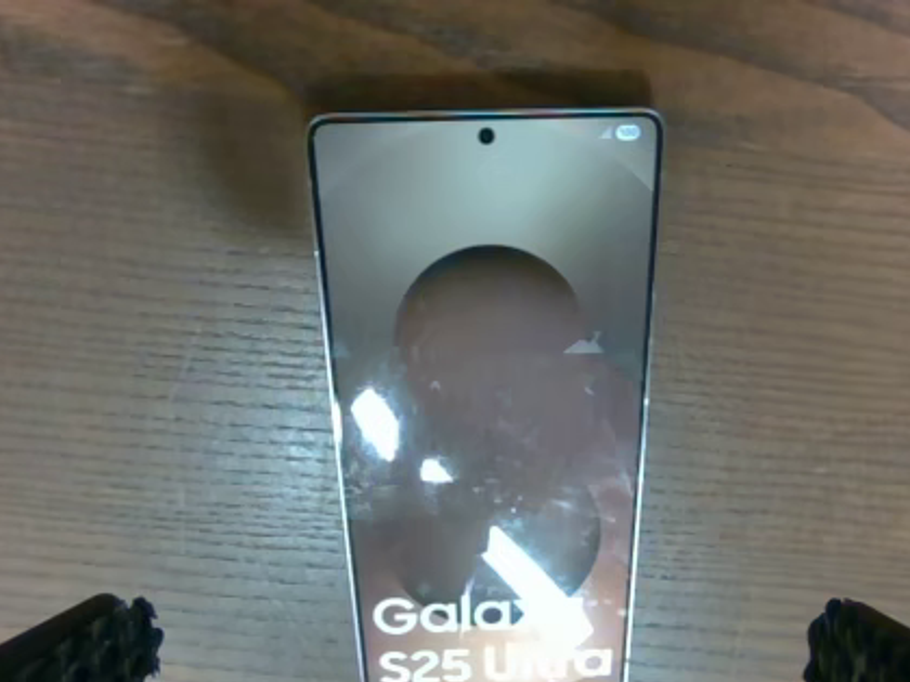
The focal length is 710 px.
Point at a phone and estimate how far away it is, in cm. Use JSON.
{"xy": [484, 208], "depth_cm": 15.3}
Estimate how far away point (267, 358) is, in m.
0.17
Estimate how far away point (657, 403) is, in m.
0.18
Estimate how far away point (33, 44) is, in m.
0.14
